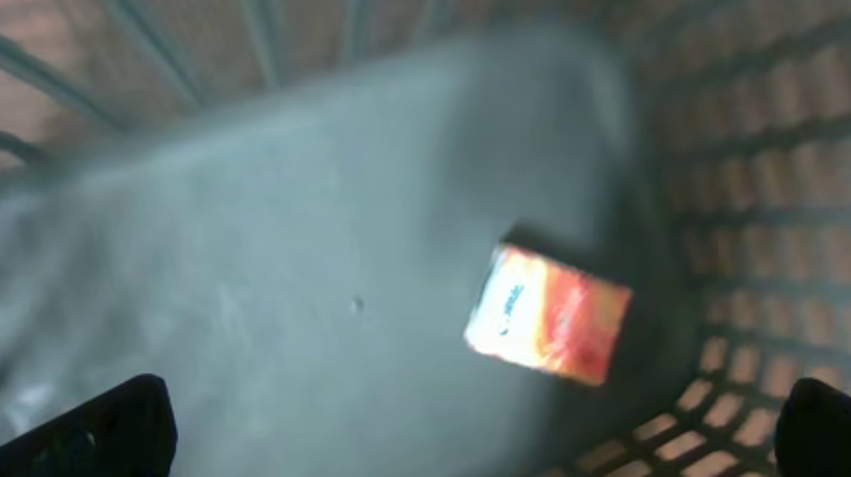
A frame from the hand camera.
<question>Work out how far the box at column 548, row 315 is from the camera's viewpoint.</question>
<answer>32.0 cm</answer>
<question>What side-to-side motion aligns the claw with the box at column 548, row 315?</question>
<answer>Right 3.9 cm</answer>
